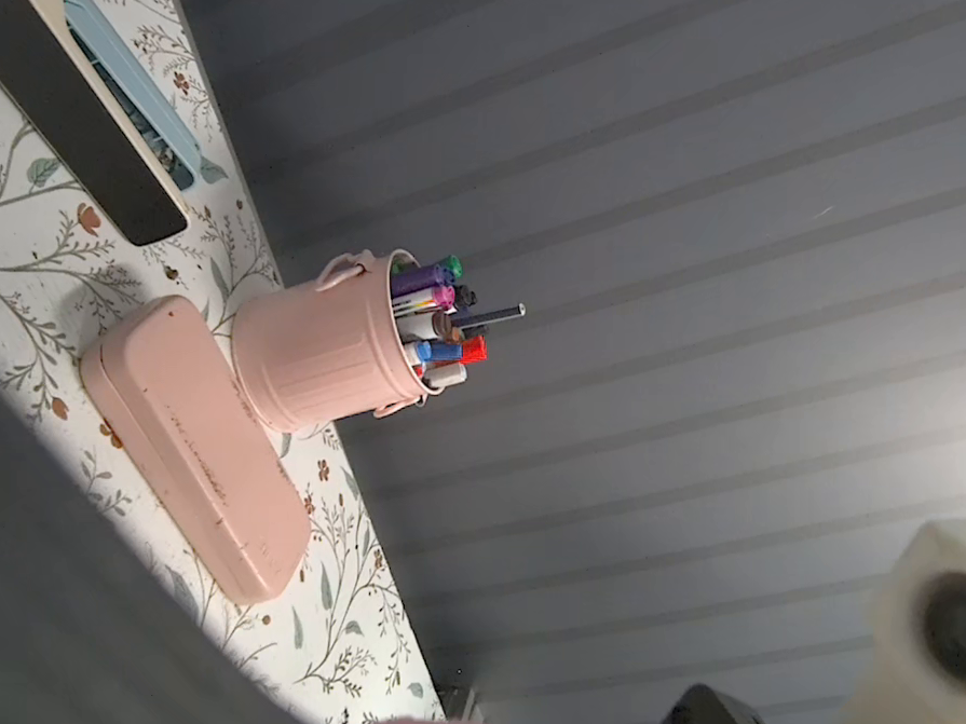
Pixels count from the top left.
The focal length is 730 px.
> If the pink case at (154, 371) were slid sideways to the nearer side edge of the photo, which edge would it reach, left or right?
left
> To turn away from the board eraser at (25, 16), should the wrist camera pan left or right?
right
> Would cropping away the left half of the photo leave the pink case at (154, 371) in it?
no
